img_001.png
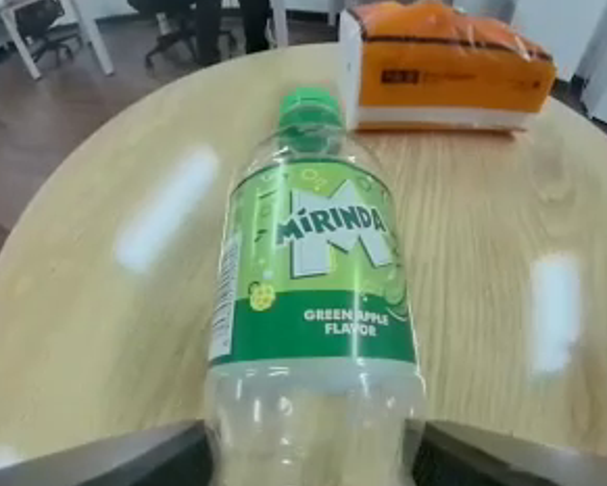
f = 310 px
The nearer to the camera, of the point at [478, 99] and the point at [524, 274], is the point at [524, 274].
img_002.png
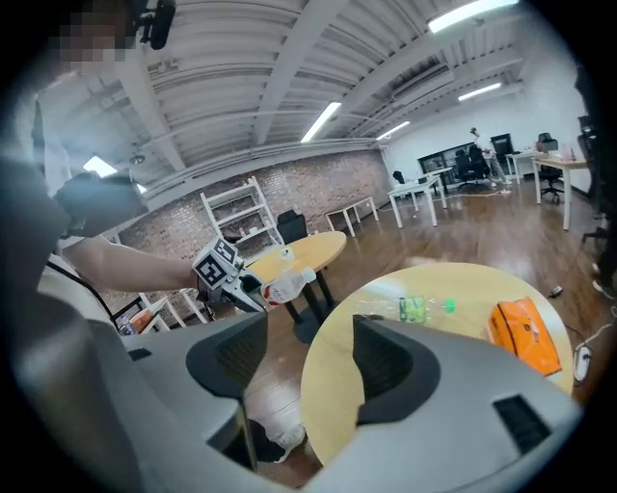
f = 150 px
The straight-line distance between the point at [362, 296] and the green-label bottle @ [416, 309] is 7.8 inches.
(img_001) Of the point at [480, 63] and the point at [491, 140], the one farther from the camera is the point at [491, 140].
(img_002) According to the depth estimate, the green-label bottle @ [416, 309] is 9.8 inches from the camera.
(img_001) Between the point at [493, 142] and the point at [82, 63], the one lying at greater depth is the point at [82, 63].
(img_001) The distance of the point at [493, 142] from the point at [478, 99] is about 1.6 inches.
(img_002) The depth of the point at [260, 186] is 124.0 inches.
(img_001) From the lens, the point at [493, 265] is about 6.3 inches away.
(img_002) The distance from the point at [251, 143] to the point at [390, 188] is 217.2 inches.
